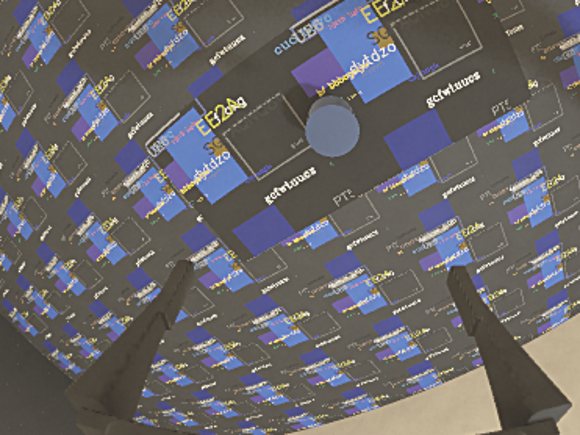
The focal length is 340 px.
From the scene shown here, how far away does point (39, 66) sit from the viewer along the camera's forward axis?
383 mm

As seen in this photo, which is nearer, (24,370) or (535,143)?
(535,143)

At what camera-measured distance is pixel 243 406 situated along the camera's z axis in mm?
710

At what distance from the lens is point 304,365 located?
61.5 cm

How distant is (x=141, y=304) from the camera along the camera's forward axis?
0.576 meters

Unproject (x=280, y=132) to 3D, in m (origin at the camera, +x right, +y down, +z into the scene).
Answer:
(-0.012, -0.105, 0.412)

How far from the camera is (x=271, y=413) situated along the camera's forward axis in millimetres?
717

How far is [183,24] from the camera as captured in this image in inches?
14.02

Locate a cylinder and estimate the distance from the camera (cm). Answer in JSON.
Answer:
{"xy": [332, 127], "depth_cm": 33.3}

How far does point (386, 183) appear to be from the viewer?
43.1 cm

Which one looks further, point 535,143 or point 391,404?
point 391,404

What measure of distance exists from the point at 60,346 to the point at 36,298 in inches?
6.45

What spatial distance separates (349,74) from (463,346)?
1.739 feet

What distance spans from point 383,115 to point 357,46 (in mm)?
89

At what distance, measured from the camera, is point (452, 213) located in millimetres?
441

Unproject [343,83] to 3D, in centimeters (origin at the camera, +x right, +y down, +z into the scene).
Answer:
(6.0, -15.7, 37.7)

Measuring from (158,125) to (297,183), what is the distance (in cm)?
20.1
